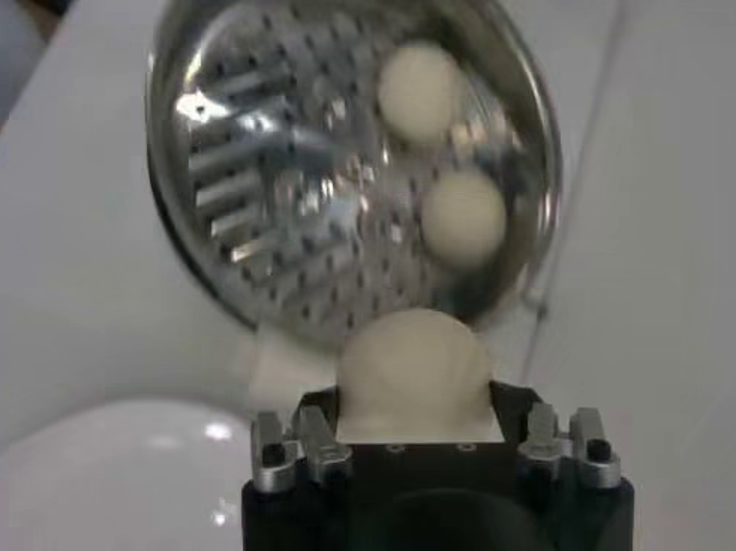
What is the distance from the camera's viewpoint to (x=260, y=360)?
0.306m

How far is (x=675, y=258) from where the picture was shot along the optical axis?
19.86 inches

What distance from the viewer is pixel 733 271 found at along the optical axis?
0.442 m

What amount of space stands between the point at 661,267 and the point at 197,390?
495mm

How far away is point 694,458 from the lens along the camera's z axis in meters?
0.394

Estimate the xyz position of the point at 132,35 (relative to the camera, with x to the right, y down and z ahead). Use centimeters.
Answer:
(-22.4, -23.0, 48.7)

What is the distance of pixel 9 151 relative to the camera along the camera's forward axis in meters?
0.441

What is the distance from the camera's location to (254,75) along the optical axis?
373mm

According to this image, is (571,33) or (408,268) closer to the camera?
(408,268)

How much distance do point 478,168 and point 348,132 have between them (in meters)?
0.115

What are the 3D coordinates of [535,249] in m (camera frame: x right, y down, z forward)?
(0.131, -0.020, 0.377)

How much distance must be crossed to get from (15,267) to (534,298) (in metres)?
0.552

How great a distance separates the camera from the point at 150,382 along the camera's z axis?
46.0 cm

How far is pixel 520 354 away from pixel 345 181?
34.9 cm

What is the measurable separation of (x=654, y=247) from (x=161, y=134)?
0.504 metres

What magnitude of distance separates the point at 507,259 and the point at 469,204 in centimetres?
5.4

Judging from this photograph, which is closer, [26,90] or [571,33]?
[26,90]

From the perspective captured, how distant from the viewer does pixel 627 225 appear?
0.579 meters

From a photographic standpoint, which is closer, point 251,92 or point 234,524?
point 251,92

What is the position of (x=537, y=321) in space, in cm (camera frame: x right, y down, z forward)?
(21.9, 5.9, 62.5)

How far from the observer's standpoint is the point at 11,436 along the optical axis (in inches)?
16.50

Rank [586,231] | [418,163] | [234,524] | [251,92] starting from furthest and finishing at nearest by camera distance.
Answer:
[586,231] → [234,524] → [418,163] → [251,92]

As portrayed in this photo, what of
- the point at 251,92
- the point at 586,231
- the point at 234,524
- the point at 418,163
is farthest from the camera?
the point at 586,231
